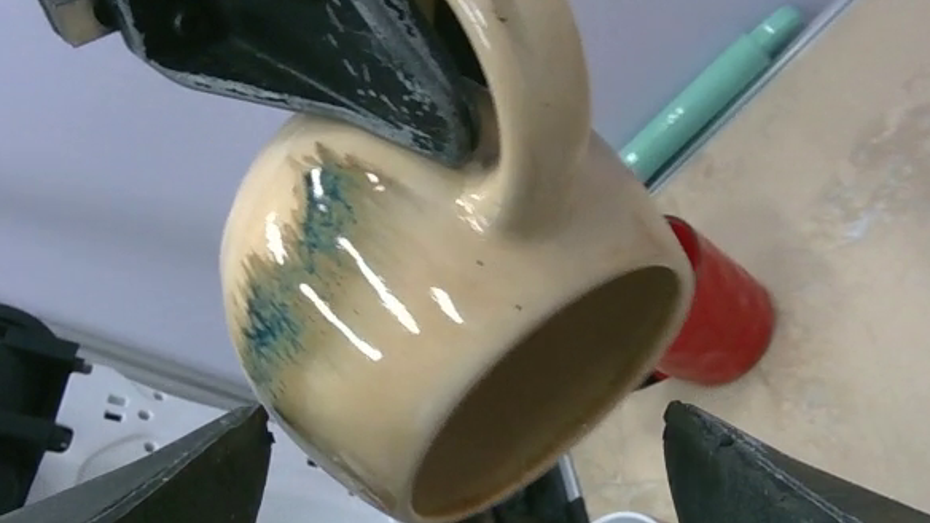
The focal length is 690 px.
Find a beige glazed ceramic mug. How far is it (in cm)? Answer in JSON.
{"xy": [457, 302], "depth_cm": 12.0}
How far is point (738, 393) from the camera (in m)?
0.44
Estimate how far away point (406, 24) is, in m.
0.11
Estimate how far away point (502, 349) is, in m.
0.12
